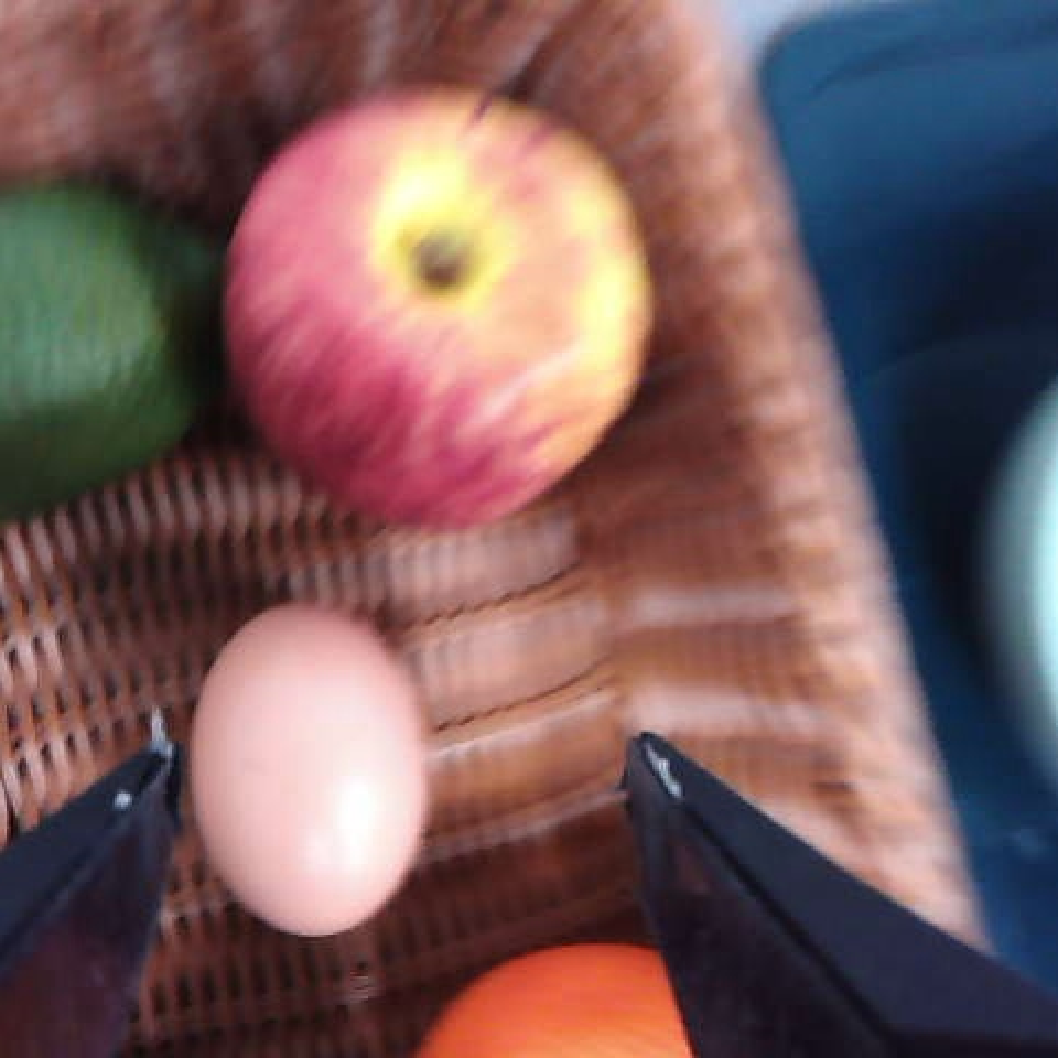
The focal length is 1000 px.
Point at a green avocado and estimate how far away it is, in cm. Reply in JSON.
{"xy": [16, 351], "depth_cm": 16.2}
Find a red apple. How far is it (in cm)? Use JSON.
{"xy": [437, 303], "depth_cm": 14.9}
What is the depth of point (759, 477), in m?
0.17
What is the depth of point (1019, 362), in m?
0.23
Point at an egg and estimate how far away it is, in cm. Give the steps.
Location: (309, 799)
Edges: (308, 607), (308, 933)
Size in the image = 933 − 607 = 326 px
True size ≈ 5.8 cm
Depth = focal length × true size / size in the image = 1000 × 5.8 / 326 = 17.8 cm
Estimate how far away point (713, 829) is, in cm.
10.1
